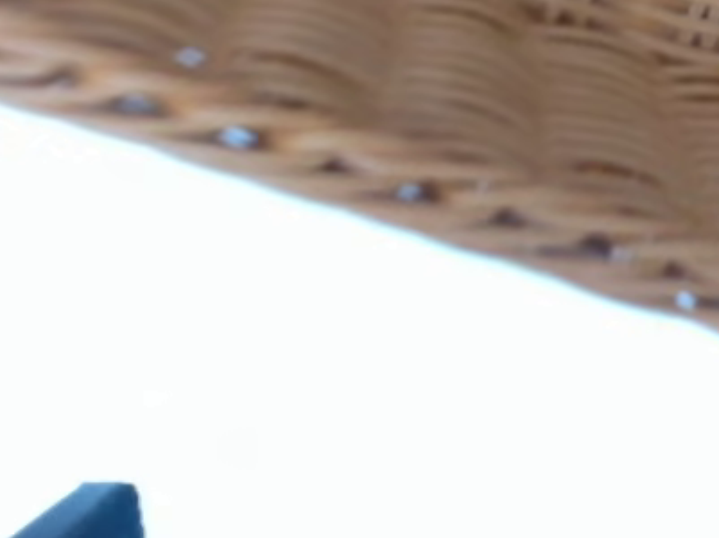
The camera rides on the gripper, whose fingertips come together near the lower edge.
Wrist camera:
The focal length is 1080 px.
Do we move right or left to line up with the light orange-tan basket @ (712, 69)?
Answer: Right, I think.
If I'm looking through this camera, how far away is the light orange-tan basket? I need it in centimetres.
Answer: It's 22.7 centimetres away.
In camera terms, does the TCP go up or down to point at the light orange-tan basket?
Answer: Up, in the image.
